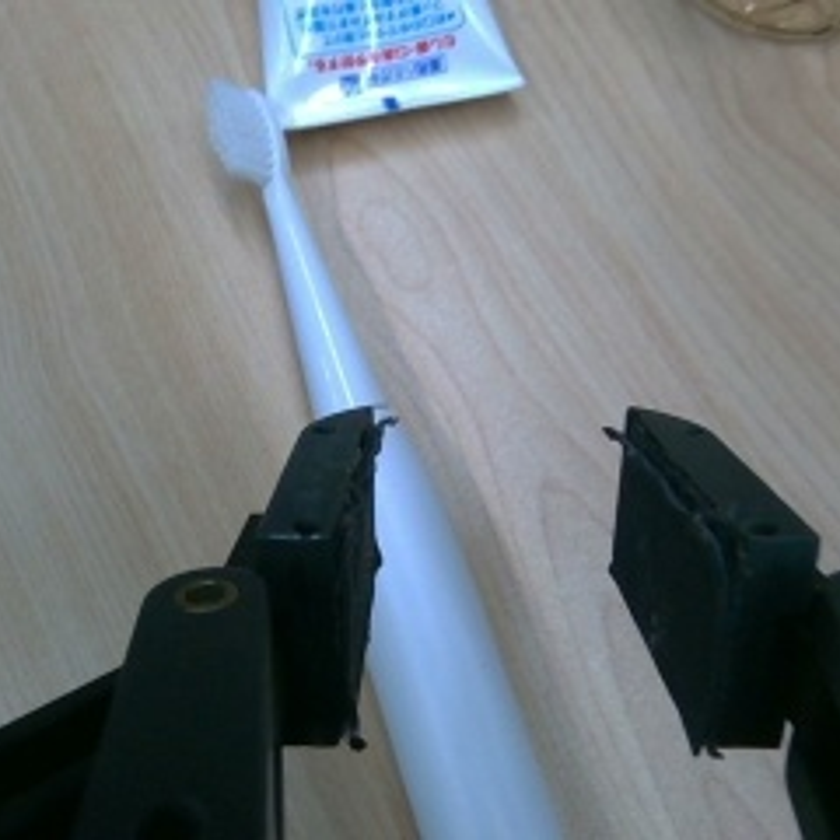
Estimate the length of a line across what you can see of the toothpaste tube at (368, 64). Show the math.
True span: about 5.8 cm
Endpoints: (267, 64), (512, 64)
Span in pixels = 512 - 267 = 245 px
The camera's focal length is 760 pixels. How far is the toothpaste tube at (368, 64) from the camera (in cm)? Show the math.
Depth = focal length * true span / span in pixels = 760 * 5.8 / 245 = 18.0 cm
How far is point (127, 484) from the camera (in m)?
0.16
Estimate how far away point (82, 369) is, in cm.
16.9
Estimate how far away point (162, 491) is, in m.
0.16
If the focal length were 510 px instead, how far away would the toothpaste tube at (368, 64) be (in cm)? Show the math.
Depth = focal length * true span / span in pixels = 510 * 5.8 / 245 = 12.1 cm
